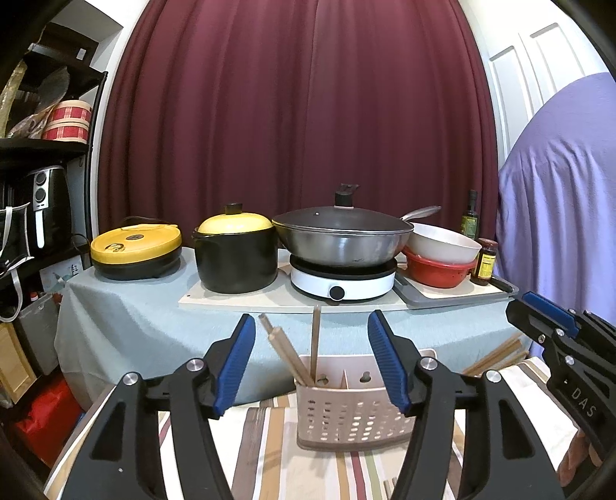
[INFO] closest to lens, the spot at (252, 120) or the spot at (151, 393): The spot at (151, 393)
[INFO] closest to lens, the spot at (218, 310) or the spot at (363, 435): The spot at (363, 435)
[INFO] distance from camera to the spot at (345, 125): 76.7 centimeters
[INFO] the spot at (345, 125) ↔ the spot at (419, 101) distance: 35.8 centimeters
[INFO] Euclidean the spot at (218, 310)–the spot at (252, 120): 70.7 centimeters
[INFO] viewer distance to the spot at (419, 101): 73.8 centimeters
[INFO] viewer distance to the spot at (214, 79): 70.0 centimeters
